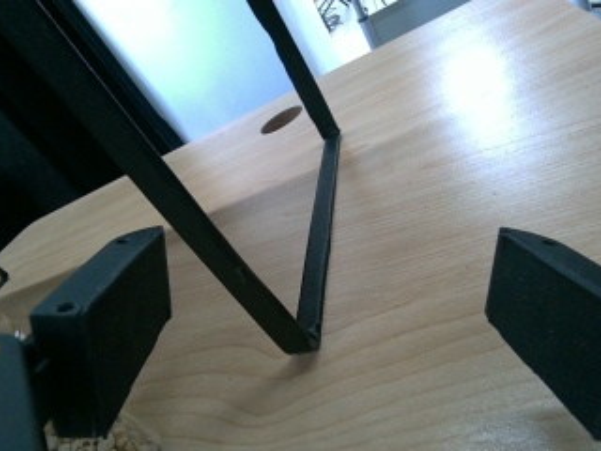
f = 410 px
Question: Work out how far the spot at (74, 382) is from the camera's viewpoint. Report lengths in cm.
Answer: 6.6 cm

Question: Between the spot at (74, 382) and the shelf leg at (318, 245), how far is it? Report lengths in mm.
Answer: 159 mm

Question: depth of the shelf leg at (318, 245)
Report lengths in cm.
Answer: 21.7 cm

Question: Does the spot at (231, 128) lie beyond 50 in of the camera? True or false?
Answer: False

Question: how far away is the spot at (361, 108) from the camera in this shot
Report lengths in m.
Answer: 0.340 m

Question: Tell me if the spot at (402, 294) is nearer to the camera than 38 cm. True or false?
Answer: True

